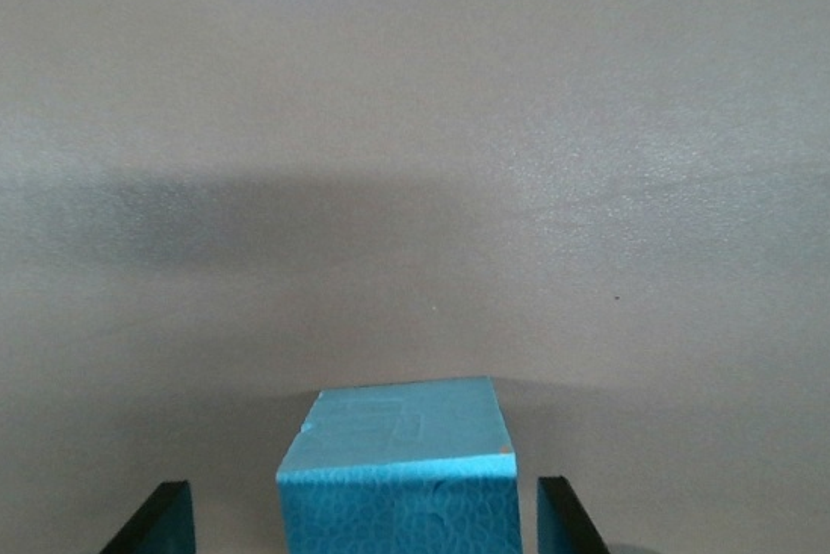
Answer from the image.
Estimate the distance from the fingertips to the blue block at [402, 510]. 23 millimetres
